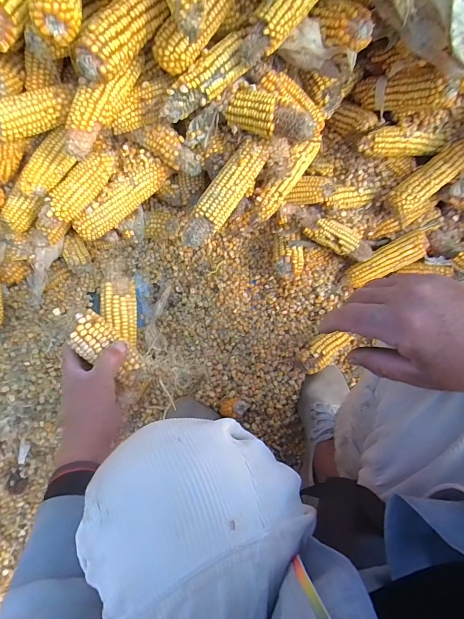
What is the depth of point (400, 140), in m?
0.579
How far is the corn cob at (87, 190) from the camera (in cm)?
54.1
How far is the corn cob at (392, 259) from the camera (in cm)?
66.3
